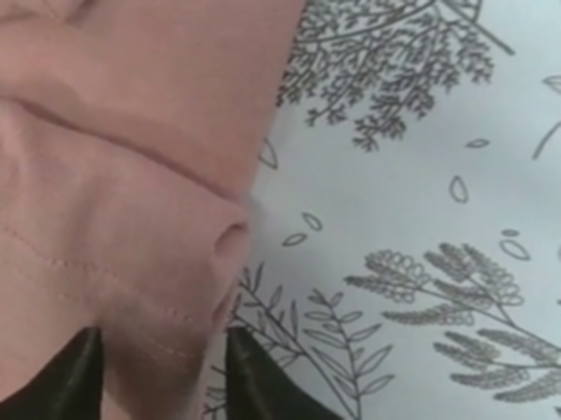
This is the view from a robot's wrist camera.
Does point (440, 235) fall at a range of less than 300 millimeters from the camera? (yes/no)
Yes.
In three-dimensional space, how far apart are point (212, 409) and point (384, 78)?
roughly 81 millimeters
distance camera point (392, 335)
Roughly 164 millimeters from the viewpoint.
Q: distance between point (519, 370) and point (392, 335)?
Close to 26 millimeters.
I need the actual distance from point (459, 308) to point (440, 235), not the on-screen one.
Around 16 millimeters.
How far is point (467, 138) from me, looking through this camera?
About 158 millimeters.
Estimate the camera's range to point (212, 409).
That's 172 millimeters.
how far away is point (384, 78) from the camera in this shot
Approximately 159 millimeters.
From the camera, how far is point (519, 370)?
The depth is 161 millimeters.
